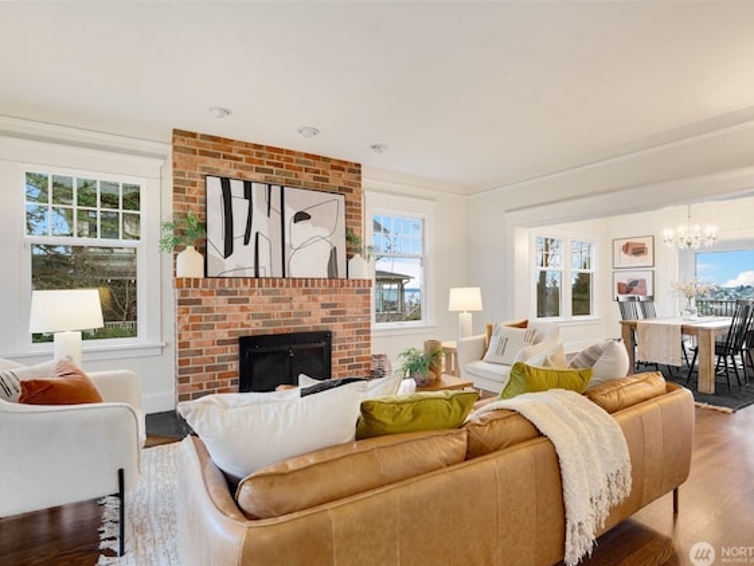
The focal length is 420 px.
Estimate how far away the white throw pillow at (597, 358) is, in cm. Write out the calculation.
Opposite edges: (569, 366), (625, 348)
Physical span ≈ 30.9 cm
Span in the image = √((625 − 569)² + (366 − 348)²) = 59 px
Depth = focal length × physical span ÷ span in the image = 420 × 30.9 ÷ 59 = 220.0 cm
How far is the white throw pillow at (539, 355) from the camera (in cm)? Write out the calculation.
Opposite edges: (517, 355), (566, 355)
Physical span ≈ 30.5 cm
Span in the image = 566 − 517 = 49 px
Depth = focal length × physical span ÷ span in the image = 420 × 30.5 ÷ 49 = 261.4 cm
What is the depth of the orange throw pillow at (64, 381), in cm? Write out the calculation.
Opposite edges: (18, 399), (103, 399)
Physical span ≈ 40.2 cm
Span in the image = 103 − 18 = 85 px
Depth = focal length × physical span ÷ span in the image = 420 × 40.2 ÷ 85 = 198.6 cm
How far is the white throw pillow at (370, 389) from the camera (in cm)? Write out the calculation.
Opposite edges: (298, 387), (401, 385)
Physical span ≈ 37.1 cm
Span in the image = √((401 − 298)² + (387 − 385)²) = 103 px
Depth = focal length × physical span ÷ span in the image = 420 × 37.1 ÷ 103 = 151.3 cm
